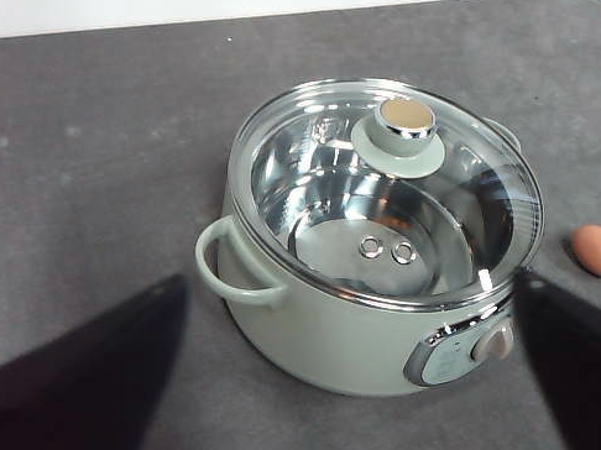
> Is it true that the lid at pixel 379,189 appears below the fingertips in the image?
no
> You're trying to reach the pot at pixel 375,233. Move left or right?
right
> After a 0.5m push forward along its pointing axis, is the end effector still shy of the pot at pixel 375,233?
no
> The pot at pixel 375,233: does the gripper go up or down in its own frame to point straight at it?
down
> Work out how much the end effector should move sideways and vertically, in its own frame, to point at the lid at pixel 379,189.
2.7cm right; 13.0cm down
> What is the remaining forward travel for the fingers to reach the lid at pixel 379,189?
38.3cm
